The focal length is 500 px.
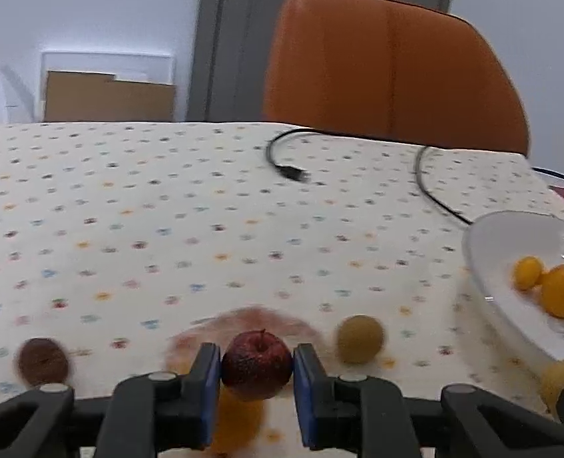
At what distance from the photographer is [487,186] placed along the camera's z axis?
1.576 ft

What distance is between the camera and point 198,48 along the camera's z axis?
1.537m

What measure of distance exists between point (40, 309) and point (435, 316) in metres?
0.228

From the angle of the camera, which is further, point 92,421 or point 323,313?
point 323,313

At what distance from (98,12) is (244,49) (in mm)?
502

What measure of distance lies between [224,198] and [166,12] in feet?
4.348

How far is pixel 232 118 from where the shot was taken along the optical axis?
1.688 meters

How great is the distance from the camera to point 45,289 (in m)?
0.252

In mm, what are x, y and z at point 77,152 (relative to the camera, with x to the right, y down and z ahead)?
(-178, -67, 404)

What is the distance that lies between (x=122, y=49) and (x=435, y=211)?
1386 millimetres

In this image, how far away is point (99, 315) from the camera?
0.246 meters

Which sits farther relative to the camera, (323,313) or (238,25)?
(238,25)

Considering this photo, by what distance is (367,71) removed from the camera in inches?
25.20

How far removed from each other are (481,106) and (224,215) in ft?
1.740

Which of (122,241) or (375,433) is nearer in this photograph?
(375,433)

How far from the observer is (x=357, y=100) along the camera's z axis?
0.638m

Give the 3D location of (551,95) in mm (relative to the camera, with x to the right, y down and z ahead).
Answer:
(719, -357, 1150)

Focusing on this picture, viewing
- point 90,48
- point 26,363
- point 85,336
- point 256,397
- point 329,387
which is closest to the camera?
point 329,387

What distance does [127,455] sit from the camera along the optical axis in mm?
69

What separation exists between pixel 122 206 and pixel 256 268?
0.110 meters

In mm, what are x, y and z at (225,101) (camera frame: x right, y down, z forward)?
(-192, -438, 1656)

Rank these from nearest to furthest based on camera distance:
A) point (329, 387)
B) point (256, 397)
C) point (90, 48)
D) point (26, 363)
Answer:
point (329, 387) < point (256, 397) < point (26, 363) < point (90, 48)

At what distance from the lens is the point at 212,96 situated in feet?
5.366
